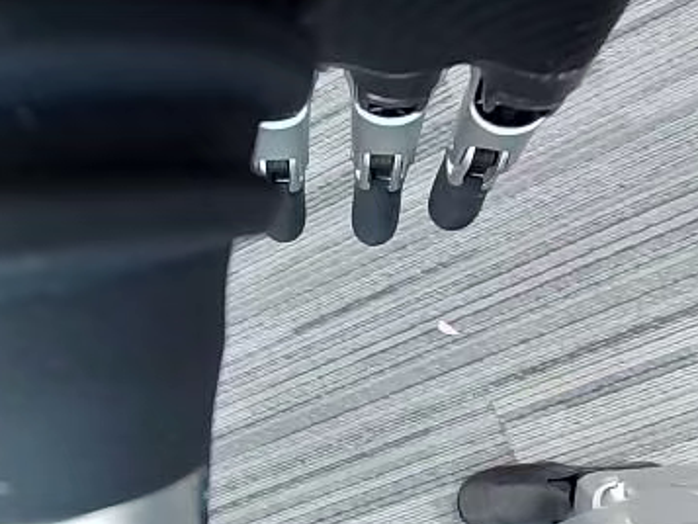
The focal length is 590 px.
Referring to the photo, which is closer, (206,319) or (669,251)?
(206,319)

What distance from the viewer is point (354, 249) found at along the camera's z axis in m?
0.67

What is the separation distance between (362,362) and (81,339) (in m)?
0.60

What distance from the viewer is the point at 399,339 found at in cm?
62.9

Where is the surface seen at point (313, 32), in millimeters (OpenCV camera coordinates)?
(-3, -21, 58)

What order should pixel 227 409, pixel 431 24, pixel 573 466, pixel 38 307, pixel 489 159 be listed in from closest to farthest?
pixel 38 307 < pixel 431 24 < pixel 489 159 < pixel 573 466 < pixel 227 409

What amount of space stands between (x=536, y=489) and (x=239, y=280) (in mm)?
393

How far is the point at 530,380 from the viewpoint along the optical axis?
1.940ft

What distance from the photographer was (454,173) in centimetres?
18.0

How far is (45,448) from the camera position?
0.145ft

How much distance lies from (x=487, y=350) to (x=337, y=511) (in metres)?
0.23

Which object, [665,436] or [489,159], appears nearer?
[489,159]

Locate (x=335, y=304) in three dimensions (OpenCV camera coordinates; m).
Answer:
(-0.016, 0.047, 0.657)

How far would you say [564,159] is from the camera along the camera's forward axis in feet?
2.11

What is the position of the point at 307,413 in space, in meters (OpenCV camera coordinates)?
(-0.045, 0.166, 0.629)

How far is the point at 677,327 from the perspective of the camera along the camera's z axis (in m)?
0.58

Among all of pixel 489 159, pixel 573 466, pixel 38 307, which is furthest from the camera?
pixel 573 466

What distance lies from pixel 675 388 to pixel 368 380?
11.31 inches

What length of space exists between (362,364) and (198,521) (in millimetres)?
578

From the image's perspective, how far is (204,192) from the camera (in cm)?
4.3

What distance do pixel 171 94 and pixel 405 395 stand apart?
594 millimetres

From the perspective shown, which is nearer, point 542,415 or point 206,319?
point 206,319

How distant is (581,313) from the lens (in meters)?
0.60
